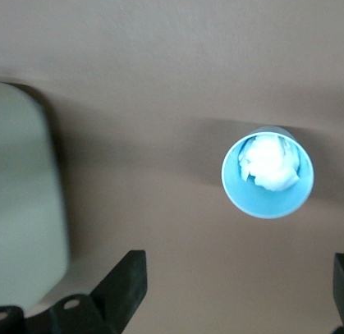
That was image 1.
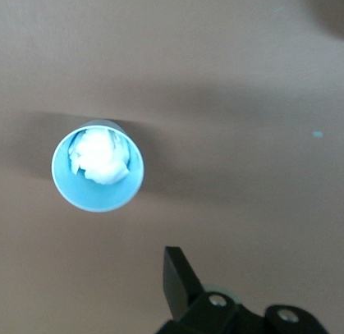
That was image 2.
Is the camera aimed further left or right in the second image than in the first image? Right.
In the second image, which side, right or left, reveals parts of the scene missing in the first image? Right.
